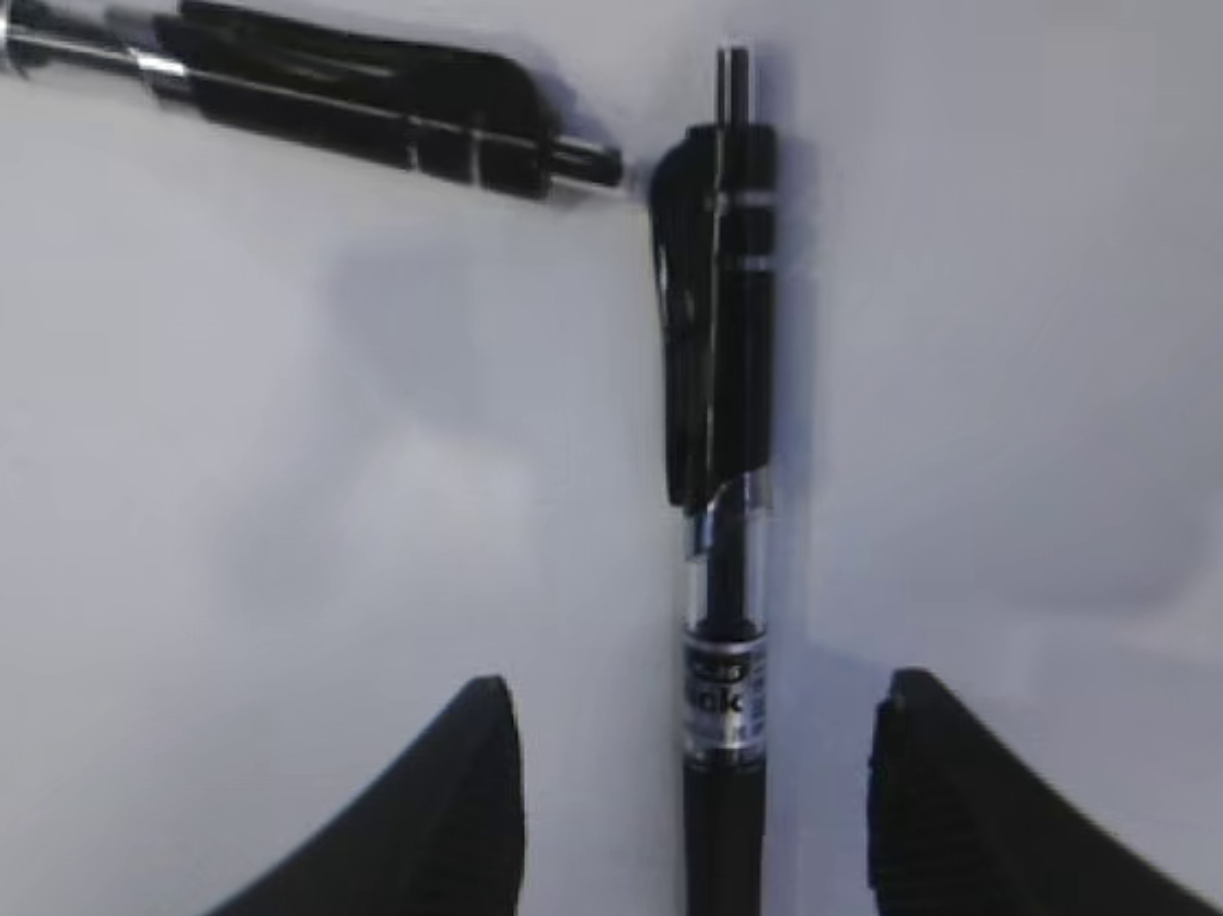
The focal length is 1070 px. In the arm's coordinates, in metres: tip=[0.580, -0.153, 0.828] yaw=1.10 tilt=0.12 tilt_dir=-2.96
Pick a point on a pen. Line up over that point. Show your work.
Pen: at (712, 186)
Where the gripper would land: (701, 609)
Error right in the image: about 0.001 m
Error up in the image: about 0.055 m
Image right, in the arm's axes = (cos(yaw), sin(yaw)) = (cos(1.10), sin(1.10)) = (0.454, 0.891)
Image up, in the arm's axes = (-sin(yaw), cos(yaw)) = (-0.891, 0.454)
Move = error right * image right + error up * image up = 0.001 * (0.454, 0.891) + 0.055 * (-0.891, 0.454) = (-0.049, 0.026) m
New position = tip + move = (0.580, -0.153) + (-0.049, 0.026) = (0.531, -0.127) m
Distance to move = sqrt((-0.049)^2 + 0.026^2) = 0.055 m
Lined up already (within 0.02 m)? 0.055 >= 0.02, so no
